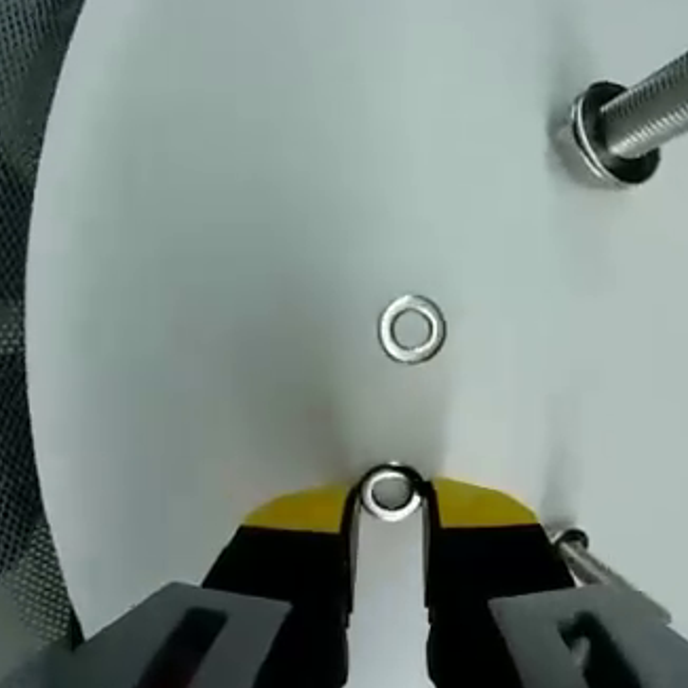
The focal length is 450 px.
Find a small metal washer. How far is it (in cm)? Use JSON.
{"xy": [410, 355], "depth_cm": 12.6}
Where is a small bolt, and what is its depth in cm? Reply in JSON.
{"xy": [617, 129], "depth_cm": 11.5}
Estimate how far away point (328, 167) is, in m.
0.125
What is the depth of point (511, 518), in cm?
8.1
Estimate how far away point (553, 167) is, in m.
0.137
